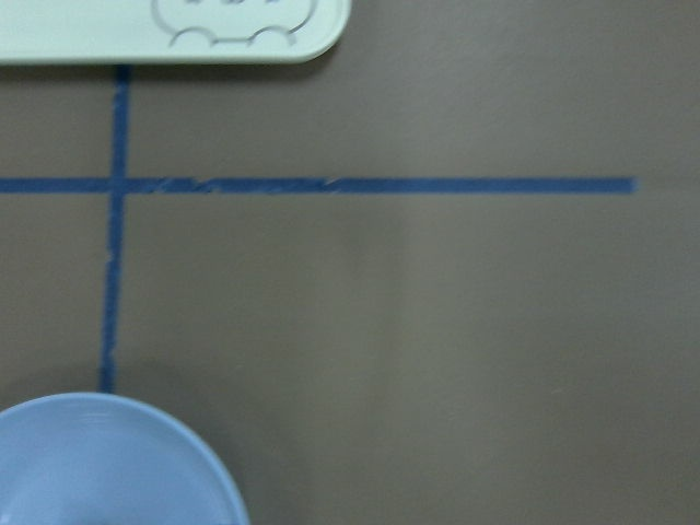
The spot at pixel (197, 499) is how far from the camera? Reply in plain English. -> The camera is 30.4cm from the spot at pixel (197, 499).
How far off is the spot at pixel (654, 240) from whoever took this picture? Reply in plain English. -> The depth is 31.6cm.
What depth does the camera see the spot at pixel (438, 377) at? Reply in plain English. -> The camera is 31.3cm from the spot at pixel (438, 377).
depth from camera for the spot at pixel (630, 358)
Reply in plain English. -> I'd say 31.3cm.
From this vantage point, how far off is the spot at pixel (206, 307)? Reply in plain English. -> Depth: 31.6cm.
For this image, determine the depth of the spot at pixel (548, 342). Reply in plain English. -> Looks like 31.4cm.
